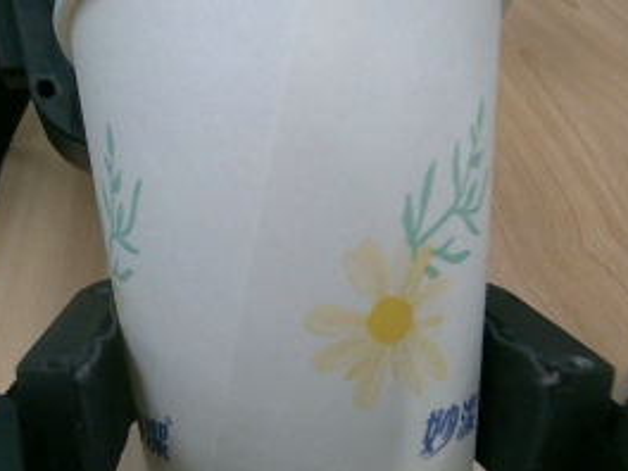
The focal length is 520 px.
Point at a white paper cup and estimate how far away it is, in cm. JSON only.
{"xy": [286, 115], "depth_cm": 5.8}
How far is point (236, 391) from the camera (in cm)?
6.8
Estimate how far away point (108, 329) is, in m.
0.079
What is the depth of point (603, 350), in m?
0.199
